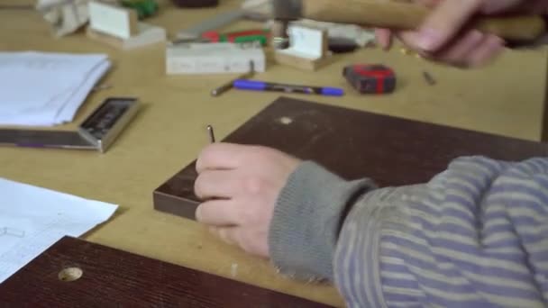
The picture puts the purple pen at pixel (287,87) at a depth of 1.25 m.
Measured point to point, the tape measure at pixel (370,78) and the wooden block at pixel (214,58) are 0.21 m apart.
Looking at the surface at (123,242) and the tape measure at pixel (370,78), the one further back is the tape measure at pixel (370,78).
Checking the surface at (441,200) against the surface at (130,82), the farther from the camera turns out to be the surface at (130,82).
